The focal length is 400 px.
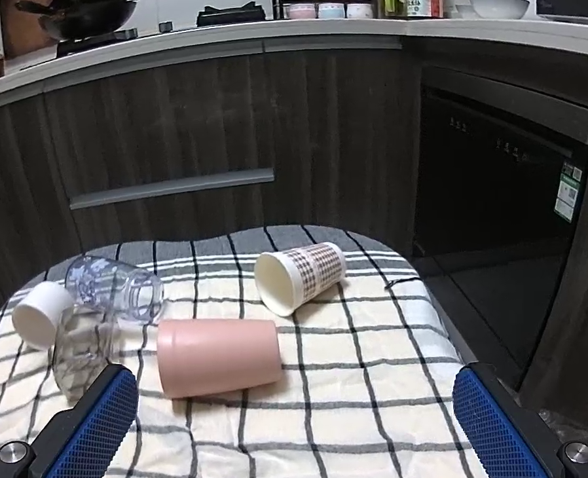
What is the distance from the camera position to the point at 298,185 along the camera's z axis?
3.701 ft

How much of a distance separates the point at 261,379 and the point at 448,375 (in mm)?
183

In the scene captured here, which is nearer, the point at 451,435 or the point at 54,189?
the point at 451,435

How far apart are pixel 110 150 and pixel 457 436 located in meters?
1.038

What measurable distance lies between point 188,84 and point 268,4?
687 millimetres

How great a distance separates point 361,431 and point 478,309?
2.185 feet

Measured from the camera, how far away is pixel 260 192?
1122 millimetres

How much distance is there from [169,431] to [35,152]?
3.242 feet

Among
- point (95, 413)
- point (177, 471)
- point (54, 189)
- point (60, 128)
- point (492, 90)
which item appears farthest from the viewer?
point (54, 189)

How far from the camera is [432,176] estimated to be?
1032 millimetres

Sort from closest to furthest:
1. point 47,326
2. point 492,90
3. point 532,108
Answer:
point 47,326, point 532,108, point 492,90

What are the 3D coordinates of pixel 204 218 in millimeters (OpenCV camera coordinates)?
(-254, -59, 1131)

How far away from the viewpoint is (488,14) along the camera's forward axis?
0.780m

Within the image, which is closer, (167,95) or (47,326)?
(47,326)

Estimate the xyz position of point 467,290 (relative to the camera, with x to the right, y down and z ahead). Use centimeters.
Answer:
(41.8, 12.2, 90.7)

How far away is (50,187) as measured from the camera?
1.015m

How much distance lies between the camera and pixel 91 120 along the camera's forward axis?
3.125 feet

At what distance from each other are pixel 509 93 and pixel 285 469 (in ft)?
2.276

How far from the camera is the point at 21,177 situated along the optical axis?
98.1 cm

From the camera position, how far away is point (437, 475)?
26.6 cm

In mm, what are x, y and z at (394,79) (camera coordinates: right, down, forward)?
(272, -436, 1016)

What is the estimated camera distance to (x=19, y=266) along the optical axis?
1105 mm

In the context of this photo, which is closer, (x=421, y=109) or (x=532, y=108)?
(x=532, y=108)
